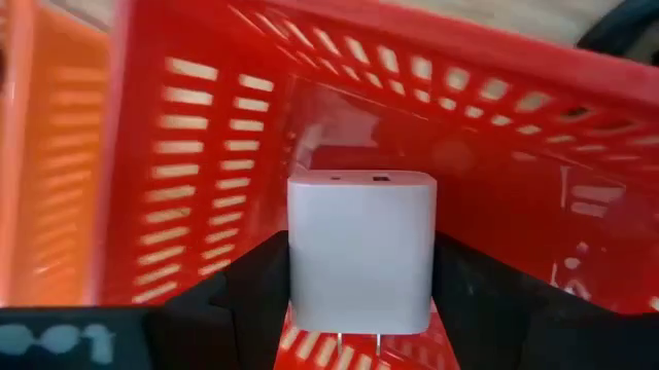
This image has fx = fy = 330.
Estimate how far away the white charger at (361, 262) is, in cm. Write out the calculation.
Actual span ≈ 4.0 cm
Edge pixels: (290, 262), (431, 262)
Span in pixels = 431 − 290 = 141 px
Depth = focal length × actual span ÷ span in pixels = 330 × 4.0 ÷ 141 = 9.4 cm
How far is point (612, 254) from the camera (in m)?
0.10
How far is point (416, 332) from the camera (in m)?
0.10
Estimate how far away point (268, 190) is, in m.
0.14
